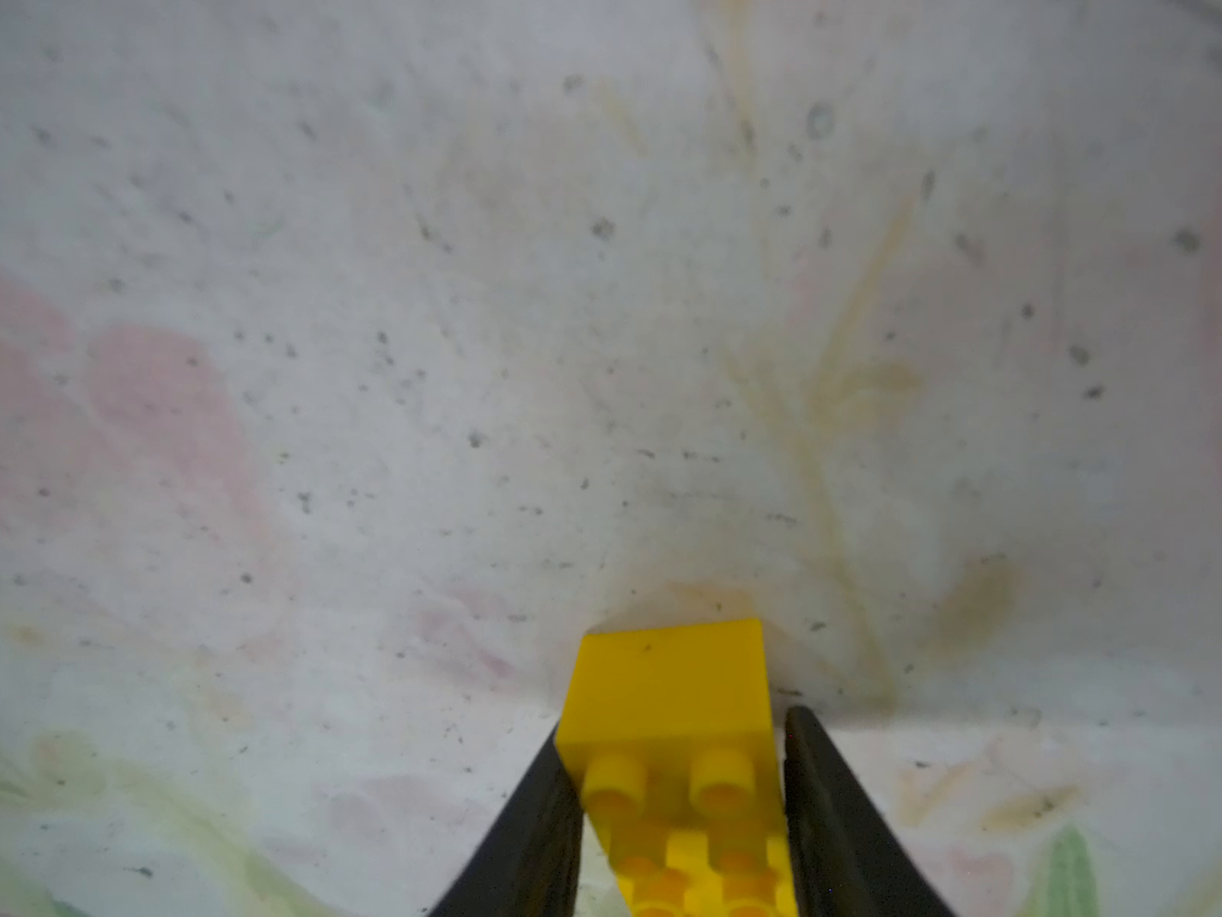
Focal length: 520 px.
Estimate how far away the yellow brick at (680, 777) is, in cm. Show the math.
Real size ≈ 3.0 cm
Endpoints: (578, 790), (778, 765)
Apparent size = sqrt((778 - 578)^2 + (790 - 765)^2) = 202 px
Distance from the camera = focal length * real size / apparent size = 520 * 3.0 / 202 = 7.7 cm
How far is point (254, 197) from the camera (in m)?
0.06
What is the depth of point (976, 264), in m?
0.06
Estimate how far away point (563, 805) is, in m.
0.08
